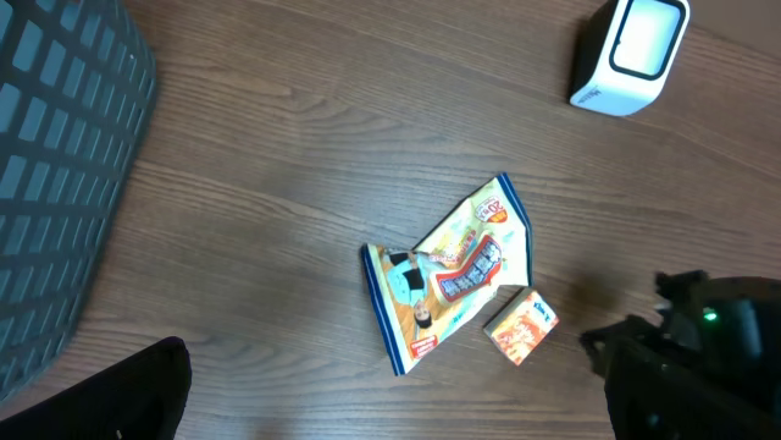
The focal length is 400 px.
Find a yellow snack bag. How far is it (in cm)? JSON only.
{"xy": [435, 281], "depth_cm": 42.1}
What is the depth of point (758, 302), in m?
0.263
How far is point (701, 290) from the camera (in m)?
0.299
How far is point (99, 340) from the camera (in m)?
0.405
